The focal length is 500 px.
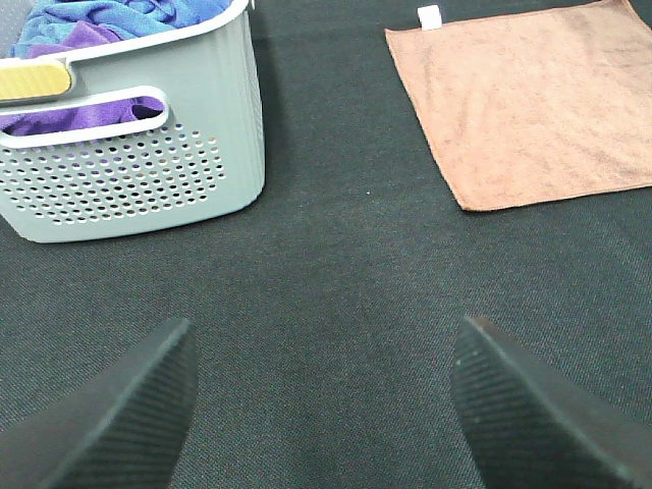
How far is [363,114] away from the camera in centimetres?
55.9

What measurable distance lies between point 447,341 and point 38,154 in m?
0.332

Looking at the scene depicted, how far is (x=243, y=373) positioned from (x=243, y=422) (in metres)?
0.035

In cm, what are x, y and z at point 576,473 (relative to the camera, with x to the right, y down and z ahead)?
(3.4, 3.4, 6.9)

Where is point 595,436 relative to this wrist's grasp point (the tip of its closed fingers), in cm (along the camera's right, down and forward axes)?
(3.8, -0.2, -5.0)

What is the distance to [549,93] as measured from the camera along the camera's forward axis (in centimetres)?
56.9

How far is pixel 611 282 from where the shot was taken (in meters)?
0.410

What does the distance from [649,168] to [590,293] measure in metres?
0.170

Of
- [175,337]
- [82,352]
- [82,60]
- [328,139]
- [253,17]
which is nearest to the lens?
[175,337]

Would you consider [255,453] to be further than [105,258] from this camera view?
No

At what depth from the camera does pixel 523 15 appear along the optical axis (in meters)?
0.675

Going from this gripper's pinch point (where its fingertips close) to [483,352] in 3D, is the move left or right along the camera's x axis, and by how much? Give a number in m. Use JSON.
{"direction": "right", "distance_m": 0.032}

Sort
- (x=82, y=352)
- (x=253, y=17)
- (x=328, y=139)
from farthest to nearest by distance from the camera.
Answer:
(x=253, y=17)
(x=328, y=139)
(x=82, y=352)

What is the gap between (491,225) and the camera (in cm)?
45.3

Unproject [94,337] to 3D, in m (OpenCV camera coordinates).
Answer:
(-0.180, 0.091, 0.397)

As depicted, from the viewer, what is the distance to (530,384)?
0.087m

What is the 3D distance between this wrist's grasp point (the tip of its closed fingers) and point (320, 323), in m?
0.280

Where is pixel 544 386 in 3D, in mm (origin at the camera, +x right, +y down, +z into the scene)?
(37, 28, 86)

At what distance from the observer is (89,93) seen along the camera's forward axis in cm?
33.9

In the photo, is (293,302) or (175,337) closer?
(175,337)

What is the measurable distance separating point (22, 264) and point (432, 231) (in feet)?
1.191

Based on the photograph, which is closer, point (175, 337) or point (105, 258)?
point (175, 337)

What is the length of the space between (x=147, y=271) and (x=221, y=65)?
0.192 metres

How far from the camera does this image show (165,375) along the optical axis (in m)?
0.099

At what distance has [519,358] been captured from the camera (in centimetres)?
9.6

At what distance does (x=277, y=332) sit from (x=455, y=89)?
35.8 centimetres

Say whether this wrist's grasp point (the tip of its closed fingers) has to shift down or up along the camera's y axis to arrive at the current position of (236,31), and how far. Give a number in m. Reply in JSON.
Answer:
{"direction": "up", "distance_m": 0.164}
